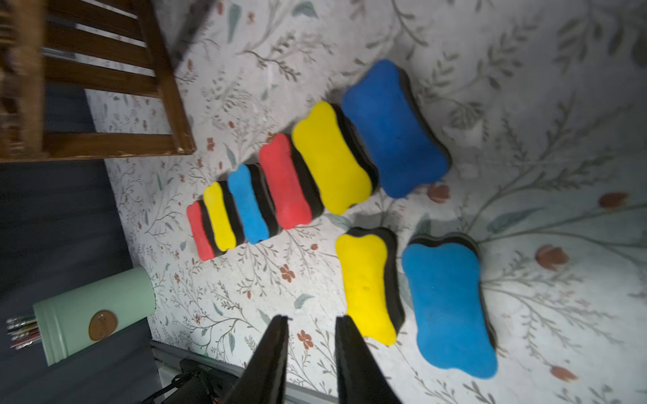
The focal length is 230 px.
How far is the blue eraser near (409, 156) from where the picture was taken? 12.4 cm
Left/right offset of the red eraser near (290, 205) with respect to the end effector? left 2.0 cm
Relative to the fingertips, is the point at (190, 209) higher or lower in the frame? higher
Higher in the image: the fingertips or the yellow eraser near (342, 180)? the yellow eraser near (342, 180)
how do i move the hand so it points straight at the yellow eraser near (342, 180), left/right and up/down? right 1.8 cm / up 3.0 cm
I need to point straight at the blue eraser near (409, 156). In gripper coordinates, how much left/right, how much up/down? right 5.2 cm / up 5.1 cm
